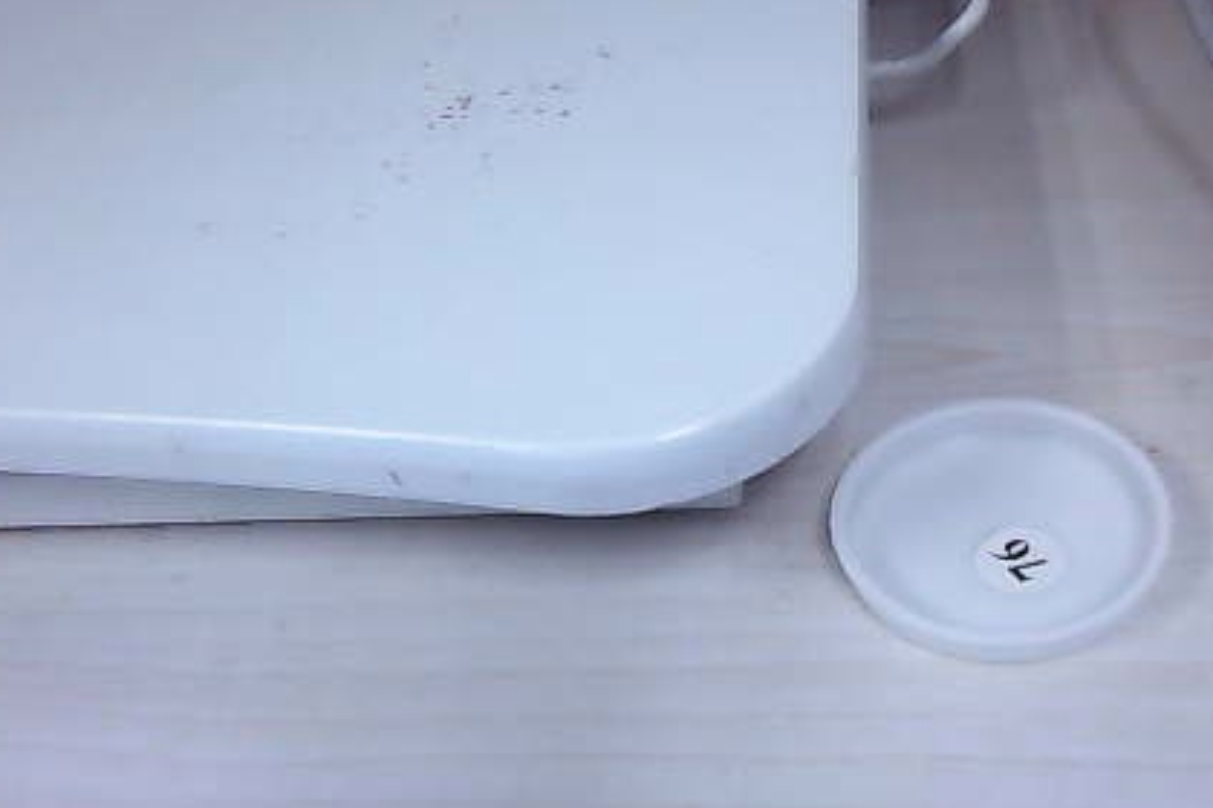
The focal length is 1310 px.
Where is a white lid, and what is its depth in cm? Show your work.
Position in the image: (1000, 526)
Edges: (827, 530), (1174, 530)
Size in the image = 1174 - 827 = 347 px
Real size ≈ 7.0 cm
Distance = focal length * real size / size in the image = 1310 * 7.0 / 347 = 26.4 cm
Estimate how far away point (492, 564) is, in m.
0.291
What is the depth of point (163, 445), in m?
0.259
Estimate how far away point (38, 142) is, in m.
0.351
